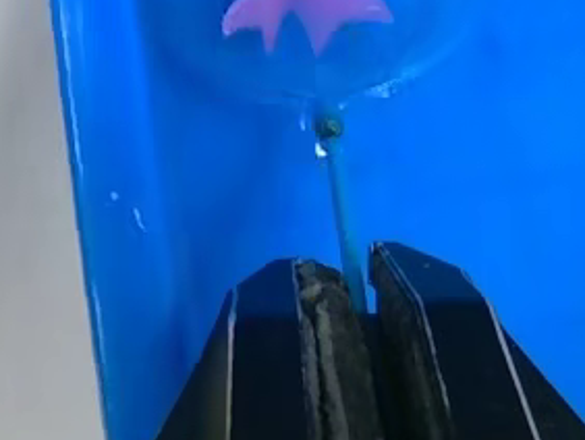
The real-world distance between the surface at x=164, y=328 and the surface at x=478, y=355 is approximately 0.040 m.
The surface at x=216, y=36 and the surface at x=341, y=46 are 0.023 m apart.
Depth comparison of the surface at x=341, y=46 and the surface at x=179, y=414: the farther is the surface at x=341, y=46.
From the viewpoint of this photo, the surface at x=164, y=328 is 0.094 m away.
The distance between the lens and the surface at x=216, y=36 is 0.143 m.
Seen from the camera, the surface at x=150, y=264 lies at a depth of 0.097 m.
